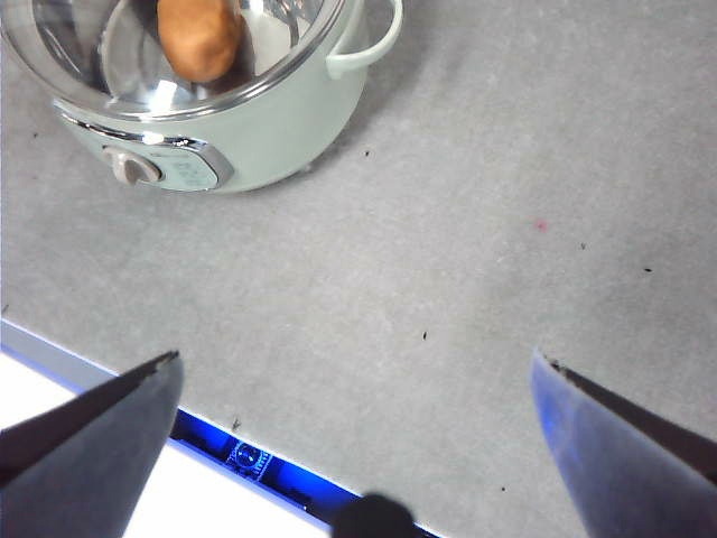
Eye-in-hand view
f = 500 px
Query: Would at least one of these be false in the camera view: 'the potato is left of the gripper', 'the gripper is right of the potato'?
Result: No
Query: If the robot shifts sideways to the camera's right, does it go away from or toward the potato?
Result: Away from
